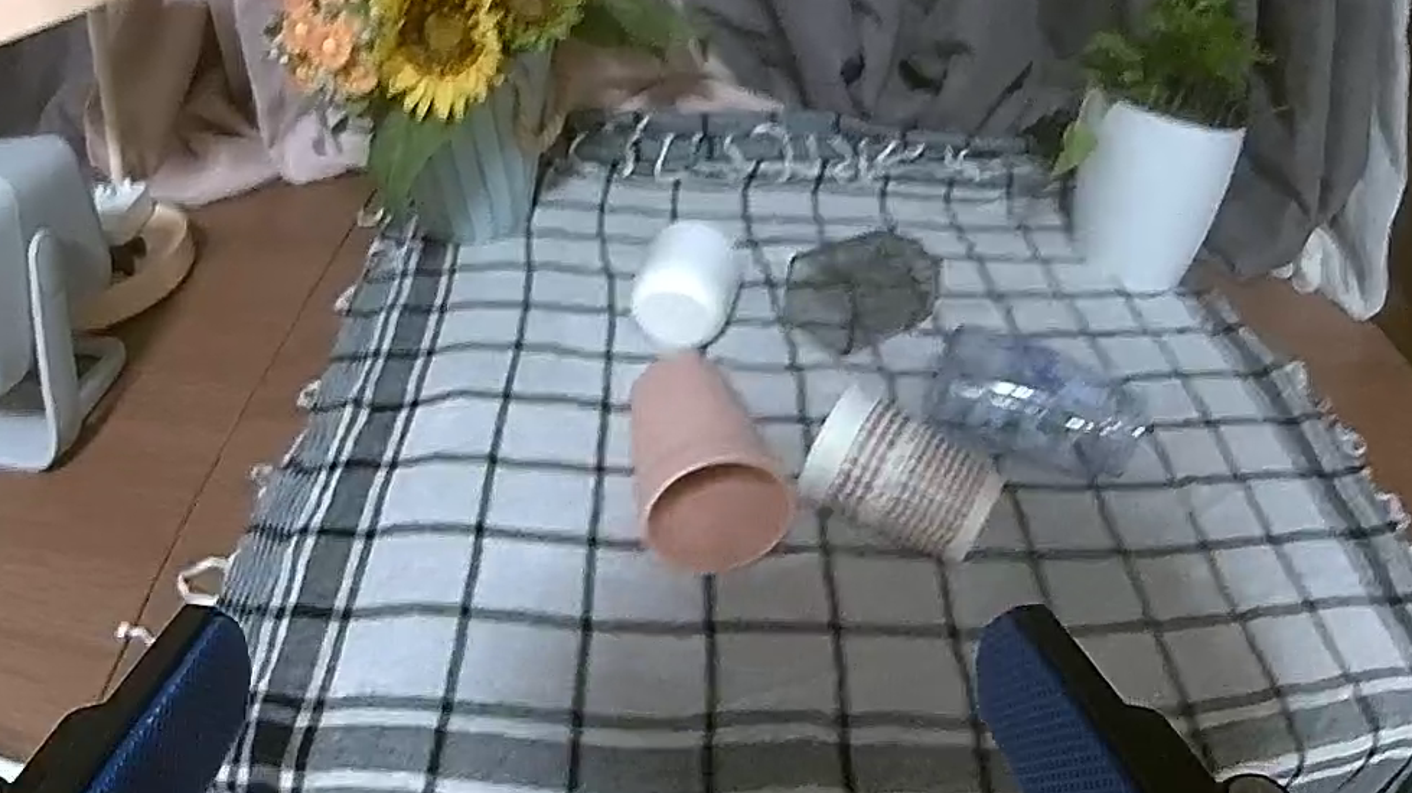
Should I advise someone starting from the checkered paper cup near <892, 472> to search to the right in the image for the white potted plant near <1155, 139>? Answer: Yes
For a loop over y counting up from 0 in top-left-origin pixel coordinates, which is reached first, the white potted plant or the pink cup near <714, 498>? Answer: The white potted plant
If someone accidentally deleted half the image and the white potted plant survived, which half went, left or right? Answer: Left
Which would you need a bigger bag to carry, the checkered paper cup near <892, 472> or the white potted plant? Answer: The white potted plant
Using the usual image convention with the origin at the top-left corner, which has a greater row index: the white potted plant or the pink cup near <714, 498>? Answer: The pink cup
